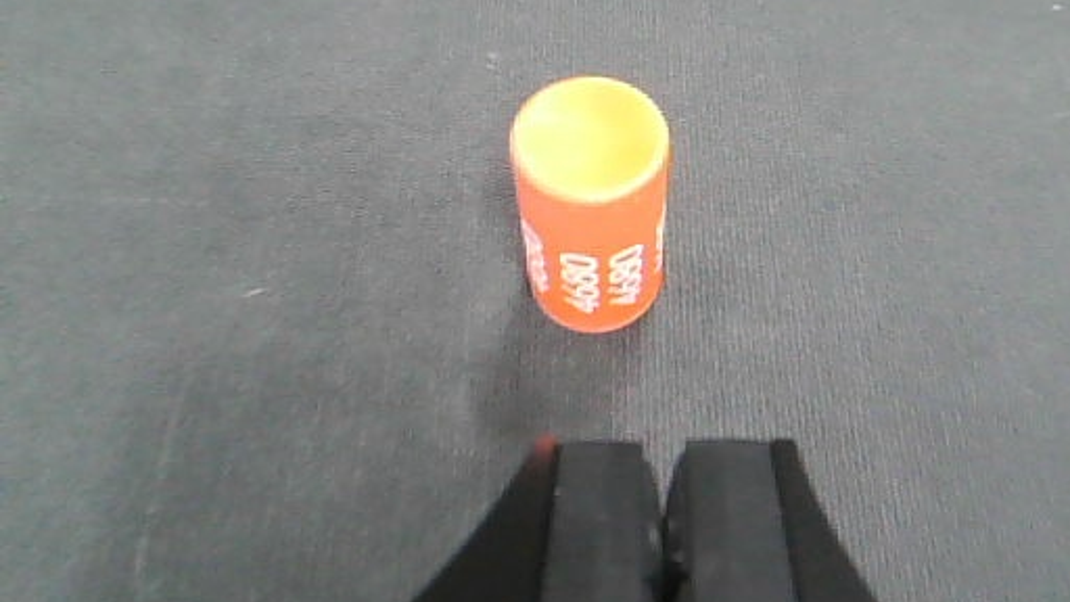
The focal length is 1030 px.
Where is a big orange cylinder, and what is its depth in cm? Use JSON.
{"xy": [588, 136], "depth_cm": 28.9}
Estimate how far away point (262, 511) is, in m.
0.31
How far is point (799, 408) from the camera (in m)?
0.33
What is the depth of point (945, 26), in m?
0.42
